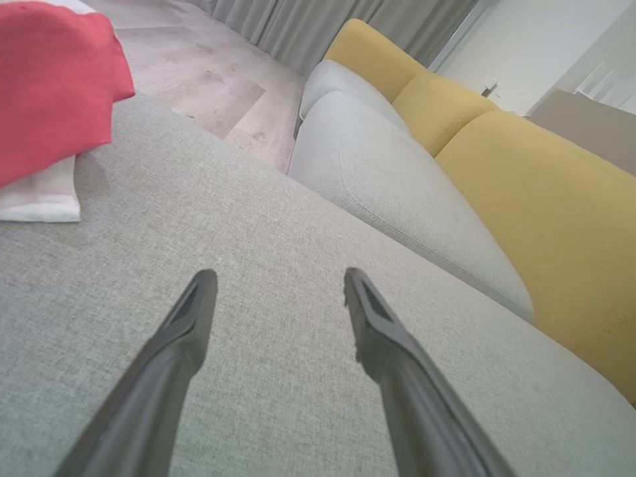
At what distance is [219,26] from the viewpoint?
9.480 feet

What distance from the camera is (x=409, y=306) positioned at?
30.2cm

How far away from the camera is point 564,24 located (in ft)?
6.069

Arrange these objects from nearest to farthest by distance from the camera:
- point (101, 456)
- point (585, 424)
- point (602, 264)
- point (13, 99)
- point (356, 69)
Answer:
point (101, 456), point (13, 99), point (585, 424), point (602, 264), point (356, 69)

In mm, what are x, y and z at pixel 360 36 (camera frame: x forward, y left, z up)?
(2478, -311, 1485)

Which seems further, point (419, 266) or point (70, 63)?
point (419, 266)

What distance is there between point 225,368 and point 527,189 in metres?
1.131

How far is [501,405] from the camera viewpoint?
0.891 feet

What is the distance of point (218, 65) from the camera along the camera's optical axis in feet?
6.420

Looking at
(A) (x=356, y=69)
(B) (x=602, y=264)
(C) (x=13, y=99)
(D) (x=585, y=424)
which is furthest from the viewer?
(A) (x=356, y=69)

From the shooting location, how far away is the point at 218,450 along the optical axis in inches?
5.08

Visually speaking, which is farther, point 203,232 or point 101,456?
point 203,232

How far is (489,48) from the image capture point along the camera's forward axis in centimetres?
246.5

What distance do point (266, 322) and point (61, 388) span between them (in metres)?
0.106

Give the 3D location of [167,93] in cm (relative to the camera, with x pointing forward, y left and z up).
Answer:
(126.2, 60.4, 58.8)

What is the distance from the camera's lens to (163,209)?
0.690 feet

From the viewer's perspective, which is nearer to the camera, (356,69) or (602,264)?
(602,264)

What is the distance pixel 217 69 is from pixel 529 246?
180.5cm

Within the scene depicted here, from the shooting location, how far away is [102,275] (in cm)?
15.1

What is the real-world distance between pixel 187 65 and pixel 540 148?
1.589 metres

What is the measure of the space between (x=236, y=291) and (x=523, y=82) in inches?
89.04

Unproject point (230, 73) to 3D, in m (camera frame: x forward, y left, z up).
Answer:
(1.979, 0.534, 1.013)

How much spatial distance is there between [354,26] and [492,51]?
0.982 metres
